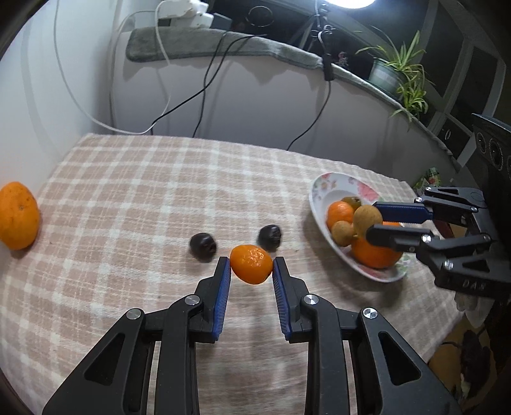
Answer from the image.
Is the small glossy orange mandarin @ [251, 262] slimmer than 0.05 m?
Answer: Yes
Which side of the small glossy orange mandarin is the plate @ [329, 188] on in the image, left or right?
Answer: right
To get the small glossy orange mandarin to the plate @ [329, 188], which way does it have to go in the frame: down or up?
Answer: up
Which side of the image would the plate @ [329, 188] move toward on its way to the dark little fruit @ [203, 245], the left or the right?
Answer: left
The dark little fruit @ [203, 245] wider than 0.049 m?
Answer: No
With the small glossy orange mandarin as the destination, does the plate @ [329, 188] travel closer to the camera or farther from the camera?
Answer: closer
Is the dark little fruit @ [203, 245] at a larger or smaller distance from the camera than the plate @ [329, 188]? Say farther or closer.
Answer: closer
